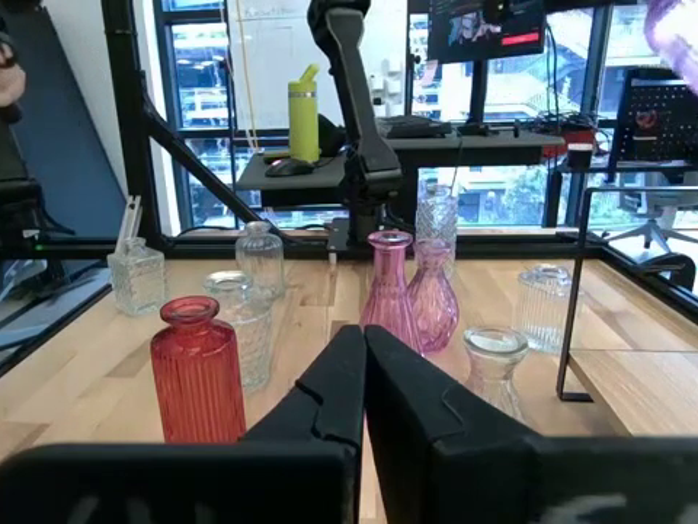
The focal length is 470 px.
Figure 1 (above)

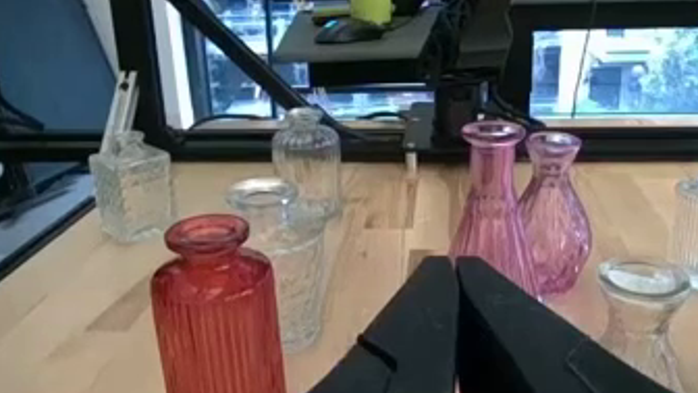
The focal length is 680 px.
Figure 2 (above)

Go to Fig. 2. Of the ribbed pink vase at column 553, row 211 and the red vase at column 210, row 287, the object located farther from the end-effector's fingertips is the ribbed pink vase.
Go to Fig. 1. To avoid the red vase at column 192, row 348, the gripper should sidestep right.
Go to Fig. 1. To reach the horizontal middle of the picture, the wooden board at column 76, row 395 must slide right.
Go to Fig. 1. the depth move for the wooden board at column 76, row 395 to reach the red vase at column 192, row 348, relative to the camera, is closer
